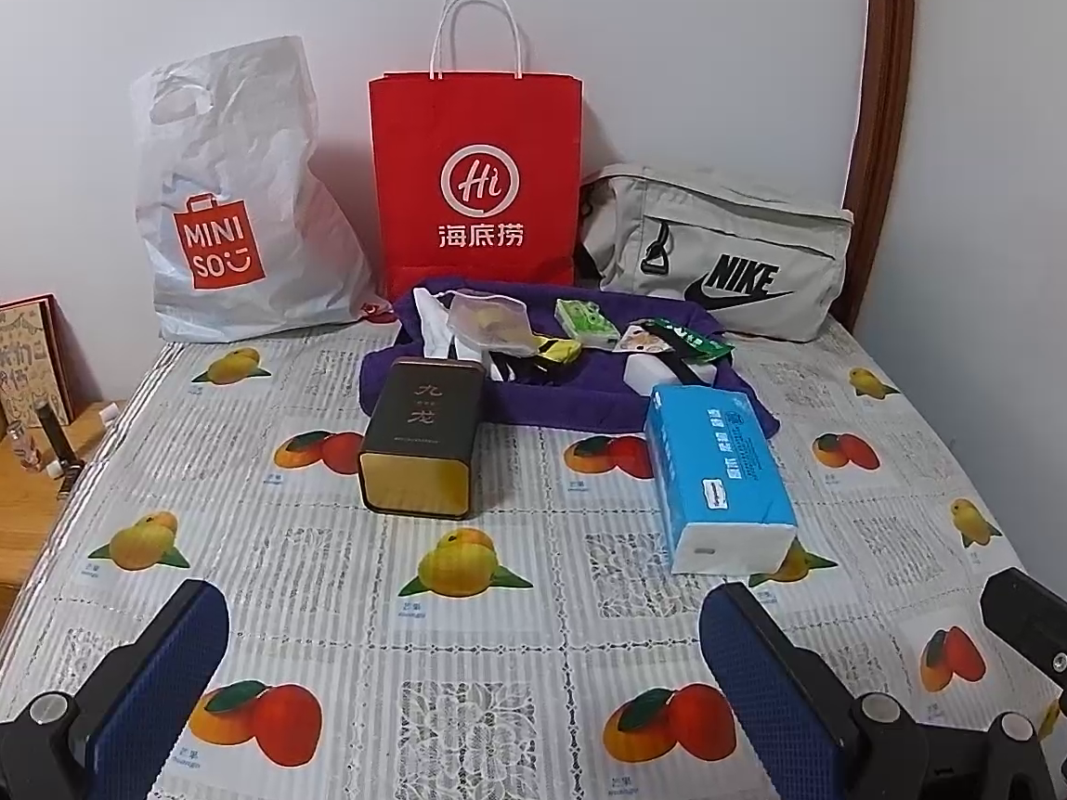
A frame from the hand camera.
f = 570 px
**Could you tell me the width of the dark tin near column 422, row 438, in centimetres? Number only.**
7.8

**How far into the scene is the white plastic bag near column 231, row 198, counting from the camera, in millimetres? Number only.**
488

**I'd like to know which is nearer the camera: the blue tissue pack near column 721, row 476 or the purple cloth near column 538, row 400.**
blue tissue pack

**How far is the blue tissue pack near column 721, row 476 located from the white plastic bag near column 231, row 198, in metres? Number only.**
0.491

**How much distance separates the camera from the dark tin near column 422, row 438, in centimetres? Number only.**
39.7

